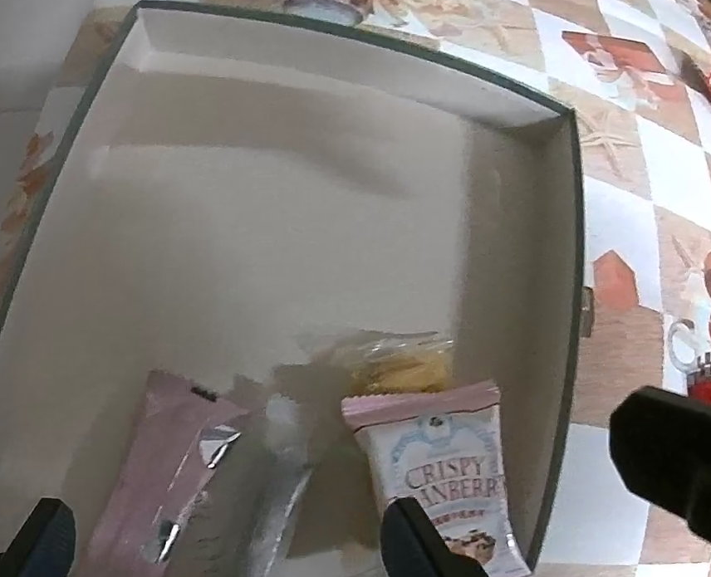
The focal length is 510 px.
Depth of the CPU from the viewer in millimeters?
No CPU in view
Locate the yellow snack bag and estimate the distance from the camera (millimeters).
(398,365), 189 millimeters
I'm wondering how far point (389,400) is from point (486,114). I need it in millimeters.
152
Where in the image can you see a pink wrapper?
(157,498)
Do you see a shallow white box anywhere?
Yes
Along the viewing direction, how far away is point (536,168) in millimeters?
242
